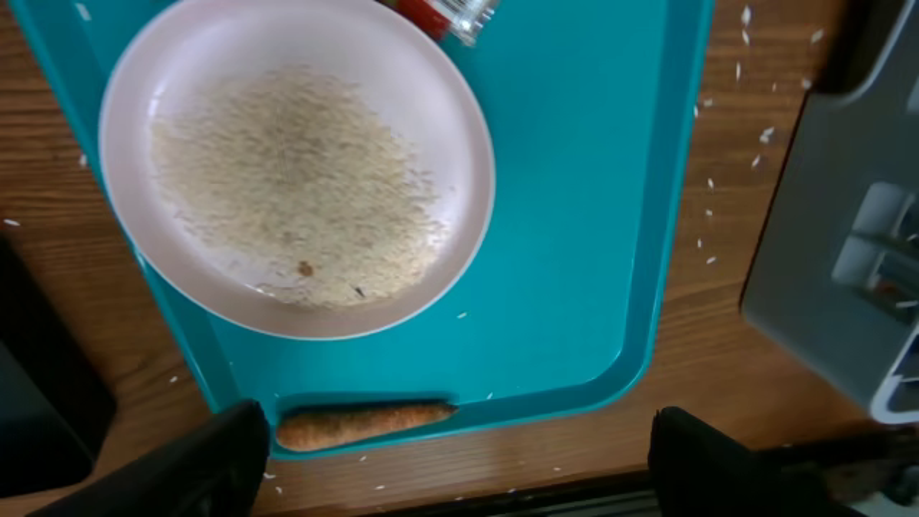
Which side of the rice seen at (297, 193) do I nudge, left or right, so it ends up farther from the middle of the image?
right
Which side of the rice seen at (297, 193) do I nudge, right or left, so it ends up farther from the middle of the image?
right
